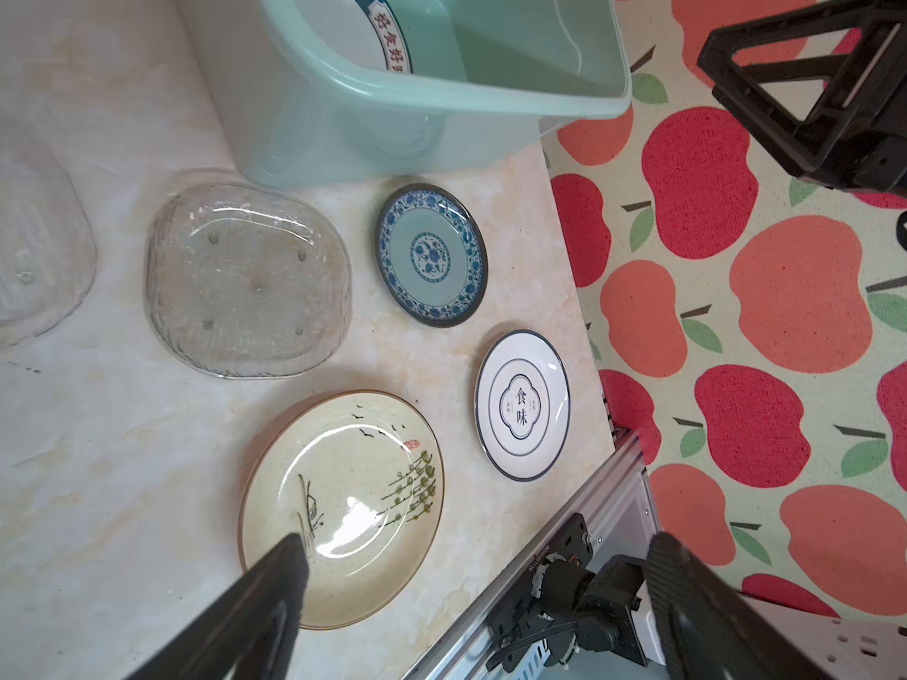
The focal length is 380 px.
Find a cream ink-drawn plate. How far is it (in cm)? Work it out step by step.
Position in the image: (348, 477)
Edge pixels: (277, 437), (414, 573)
Apparent size = √((414 − 277)² + (573 − 437)²) = 193 px
True size ≈ 17.5 cm
Distance from the camera = focal length × true size ÷ apparent size = 380 × 17.5 ÷ 193 = 34.5 cm
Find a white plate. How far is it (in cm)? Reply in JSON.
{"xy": [522, 388], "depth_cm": 51.3}
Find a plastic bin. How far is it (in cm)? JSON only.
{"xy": [518, 64], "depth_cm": 45.3}
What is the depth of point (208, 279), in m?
0.297
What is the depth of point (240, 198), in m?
0.315
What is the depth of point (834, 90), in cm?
16.8
